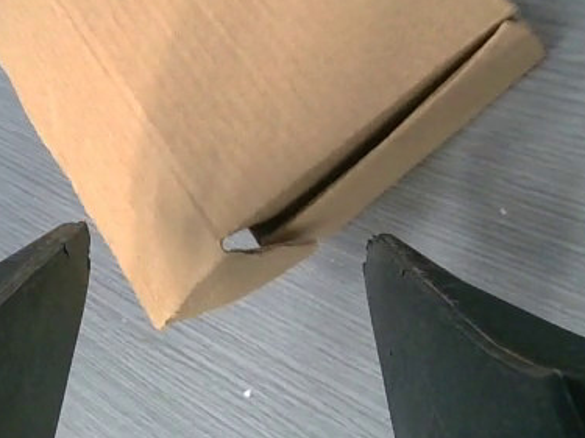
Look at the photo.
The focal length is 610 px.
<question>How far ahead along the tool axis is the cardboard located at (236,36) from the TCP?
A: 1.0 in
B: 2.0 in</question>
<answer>B</answer>
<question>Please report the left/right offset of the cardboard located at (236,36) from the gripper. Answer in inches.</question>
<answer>0.1 in right</answer>
